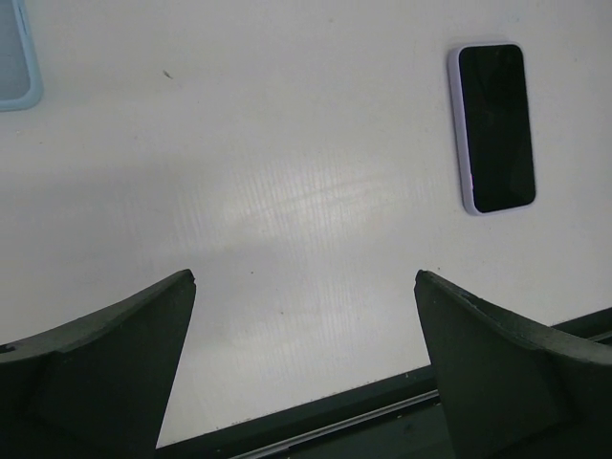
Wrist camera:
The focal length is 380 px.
Q: how far is the phone at (485, 72) in front of gripper along the direction its pointing
Give it in mm. Tell me briefly.
A: I'd say 233 millimeters.
Q: Q: lateral offset of the phone at (485, 72) from the end effector's fingertips. Give it in mm. Tell me briefly.
A: Something like 154 millimeters right.
Q: can u tell if the light blue case at (20, 74) is left or right of gripper
Tell me briefly.
A: Left, no doubt.
Q: What is the depth gap between the gripper fingertips and the light blue case at (20, 74), along the approach direction only, in mm? Tell me briefly.
A: Roughly 148 millimeters ahead of the tips.
